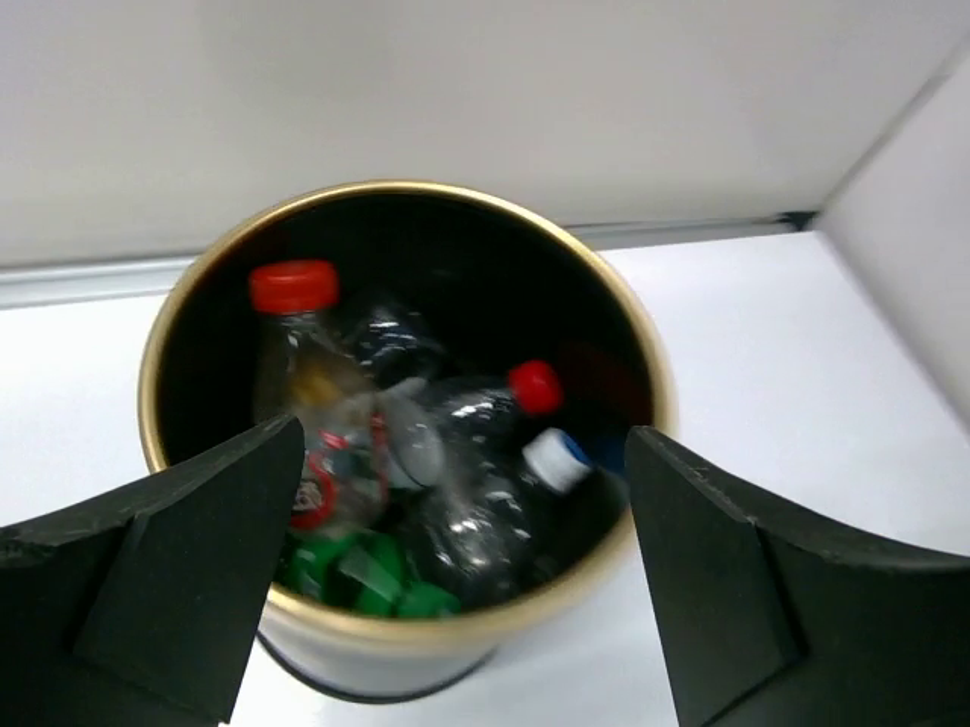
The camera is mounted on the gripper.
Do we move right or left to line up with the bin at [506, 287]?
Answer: Right
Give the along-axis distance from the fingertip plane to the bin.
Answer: Around 18.0 centimeters
